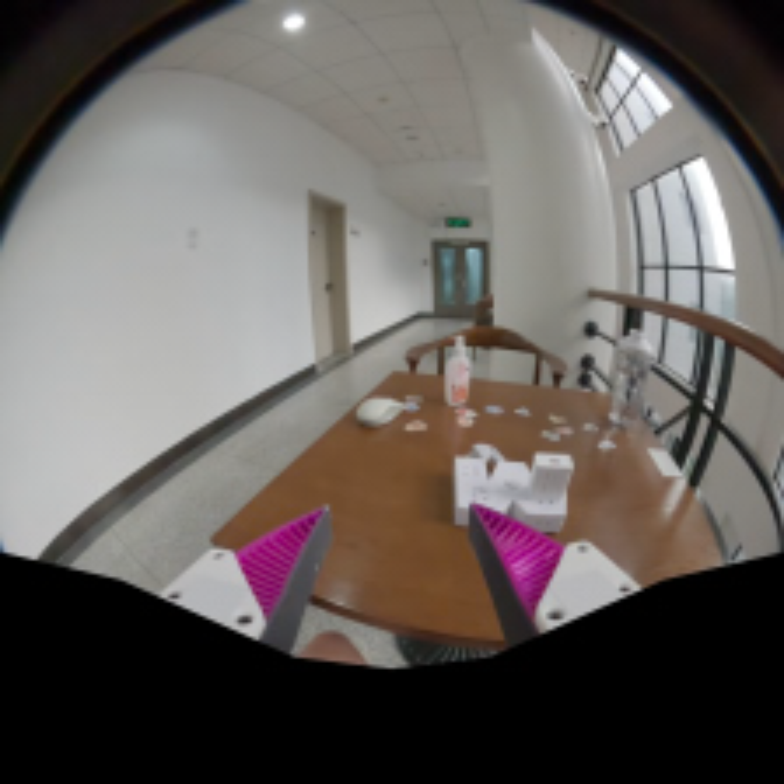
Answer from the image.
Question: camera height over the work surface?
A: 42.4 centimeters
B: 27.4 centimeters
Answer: B

